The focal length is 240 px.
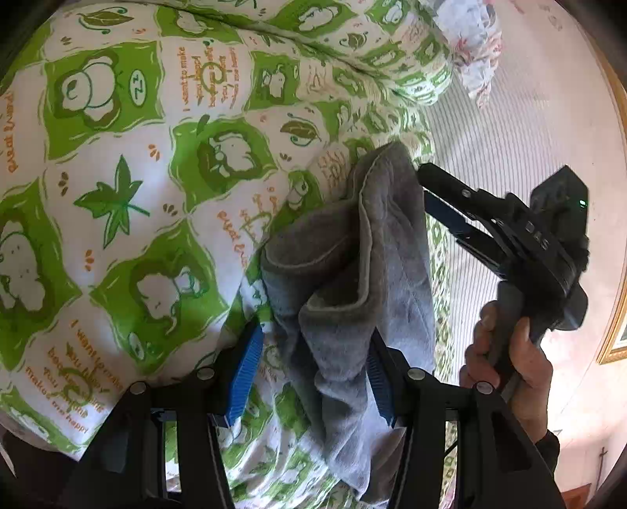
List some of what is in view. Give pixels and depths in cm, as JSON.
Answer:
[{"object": "green-and-white panda quilt", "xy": [137, 196], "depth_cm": 6.9}]

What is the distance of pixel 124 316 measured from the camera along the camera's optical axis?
67 mm

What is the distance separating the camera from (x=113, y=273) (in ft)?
0.210

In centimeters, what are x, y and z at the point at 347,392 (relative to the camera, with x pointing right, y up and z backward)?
(1.8, -6.6, -10.8)

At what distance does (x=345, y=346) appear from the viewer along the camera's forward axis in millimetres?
97

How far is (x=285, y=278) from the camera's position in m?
0.106

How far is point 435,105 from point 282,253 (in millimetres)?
460

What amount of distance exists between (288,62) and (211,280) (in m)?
0.148

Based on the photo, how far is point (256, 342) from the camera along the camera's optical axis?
4.00 inches

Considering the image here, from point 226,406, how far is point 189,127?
10.9cm

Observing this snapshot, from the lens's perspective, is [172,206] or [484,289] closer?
[172,206]

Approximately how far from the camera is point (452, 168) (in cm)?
39.7

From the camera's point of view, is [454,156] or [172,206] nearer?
[172,206]

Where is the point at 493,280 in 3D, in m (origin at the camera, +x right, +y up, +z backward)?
(0.452, -0.046, -0.469)

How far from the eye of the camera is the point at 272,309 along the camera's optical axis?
0.116 meters

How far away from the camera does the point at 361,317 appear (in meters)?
0.093

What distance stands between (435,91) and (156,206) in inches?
15.63
